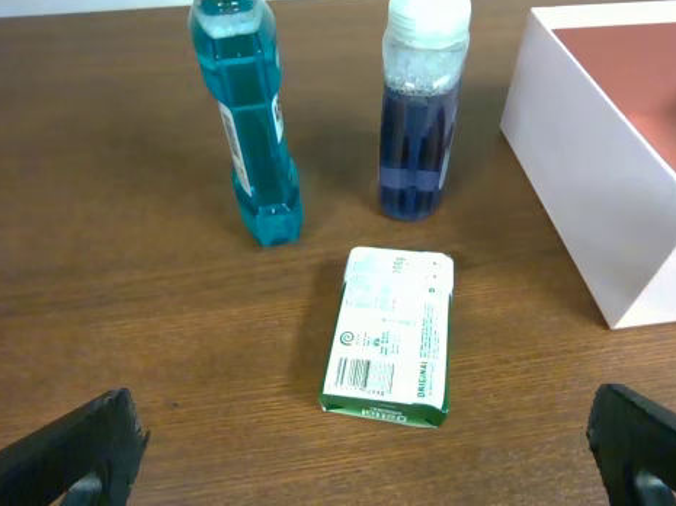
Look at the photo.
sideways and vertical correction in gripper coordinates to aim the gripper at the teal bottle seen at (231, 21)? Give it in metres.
You'd move 0.057 metres to the left and 0.070 metres up.
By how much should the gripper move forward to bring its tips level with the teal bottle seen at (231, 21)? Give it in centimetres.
Around 14.4 centimetres forward.
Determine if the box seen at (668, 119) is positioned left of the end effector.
no
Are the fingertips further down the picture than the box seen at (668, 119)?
Yes.
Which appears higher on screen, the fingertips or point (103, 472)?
In the image, the fingertips appear higher than point (103, 472).
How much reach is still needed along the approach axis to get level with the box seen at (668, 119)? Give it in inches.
About 12.6 inches along the axis.
